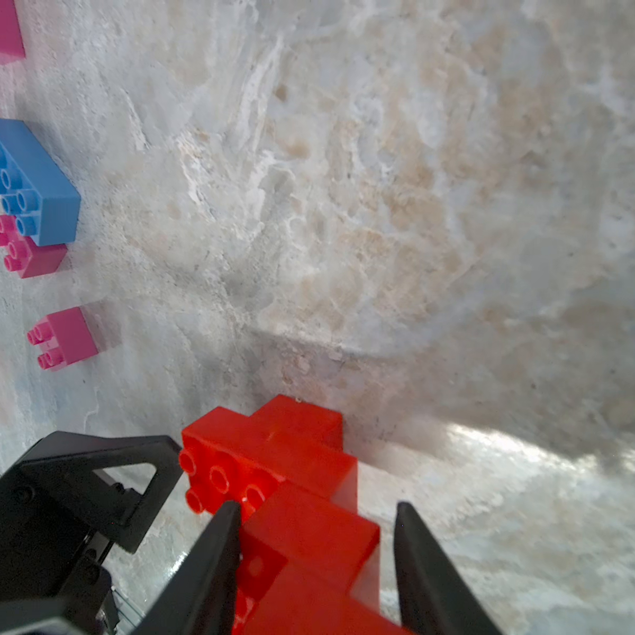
The distance from the longer blue brick @ <26, 175> to the lone pink brick @ <64, 335> is 9 cm.
The breadth of the lone pink brick @ <64, 335> is about 3 cm.
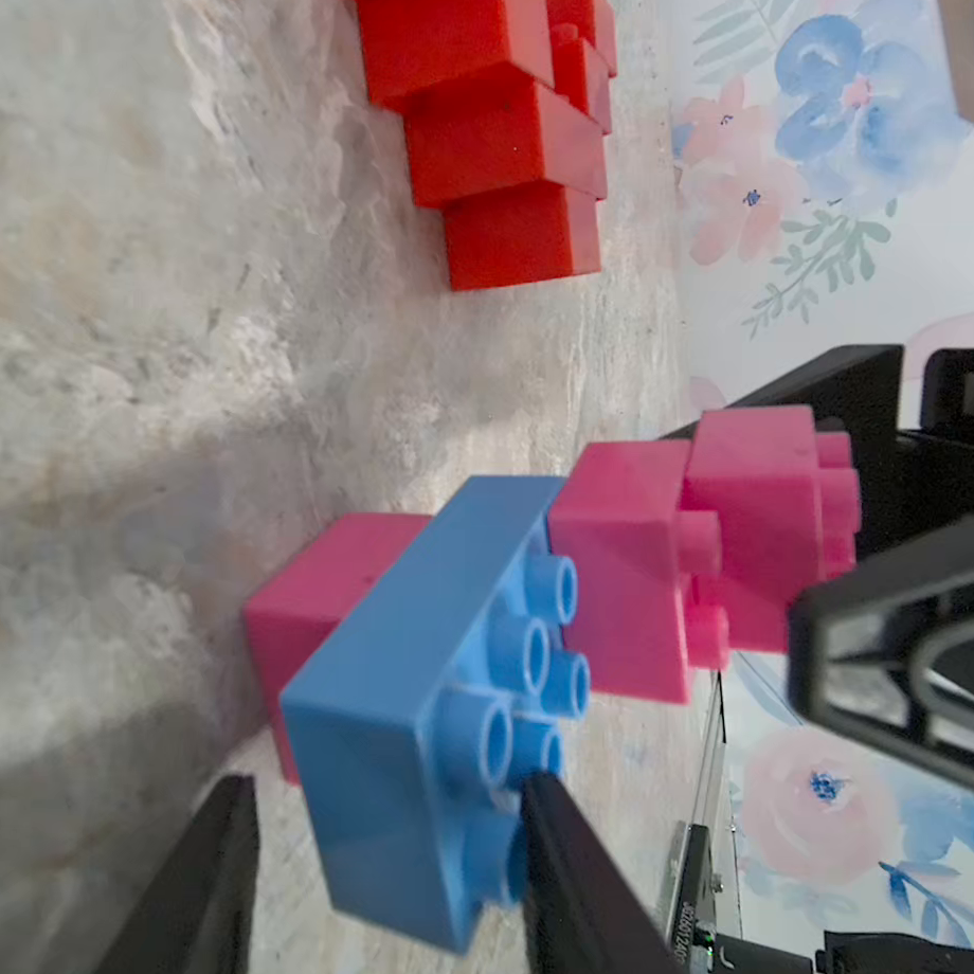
The breadth of the blue lego brick @ <410, 740> is about 3 cm.
